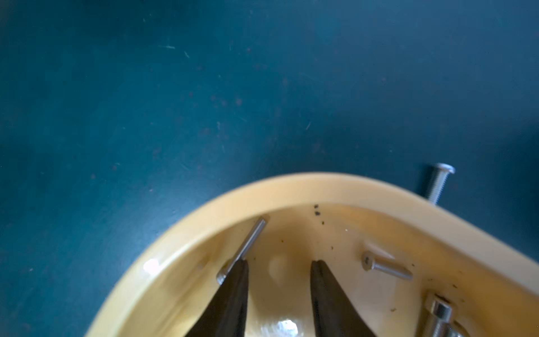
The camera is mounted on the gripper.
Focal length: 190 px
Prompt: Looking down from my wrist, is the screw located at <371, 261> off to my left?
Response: No

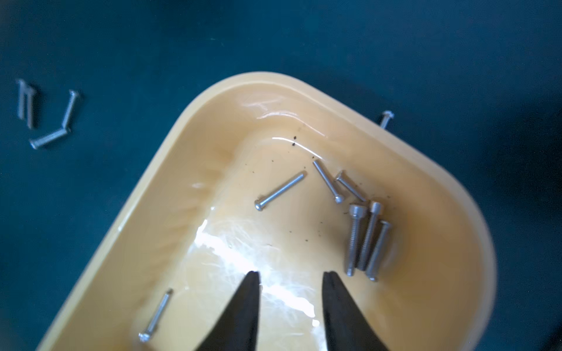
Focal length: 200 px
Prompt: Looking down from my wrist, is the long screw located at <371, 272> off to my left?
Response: No

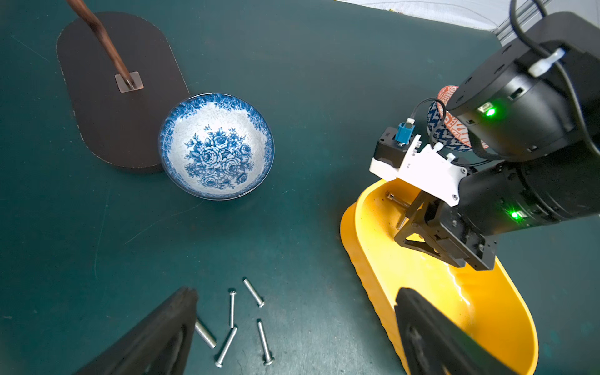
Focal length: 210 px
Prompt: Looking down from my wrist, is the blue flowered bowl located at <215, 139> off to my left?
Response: Yes

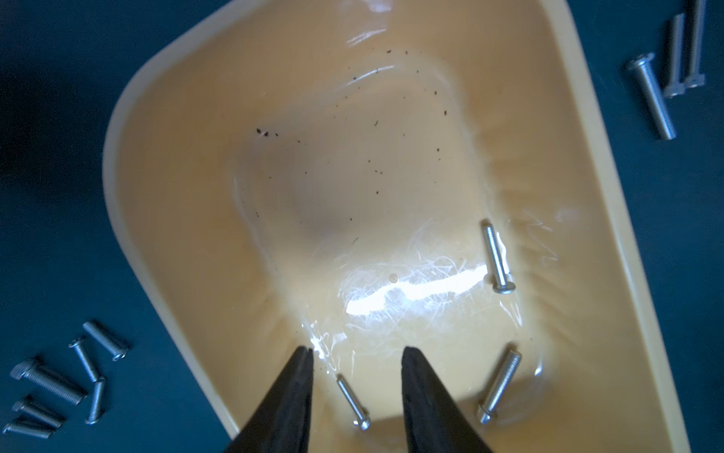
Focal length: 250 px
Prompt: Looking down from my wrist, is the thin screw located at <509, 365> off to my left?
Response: No

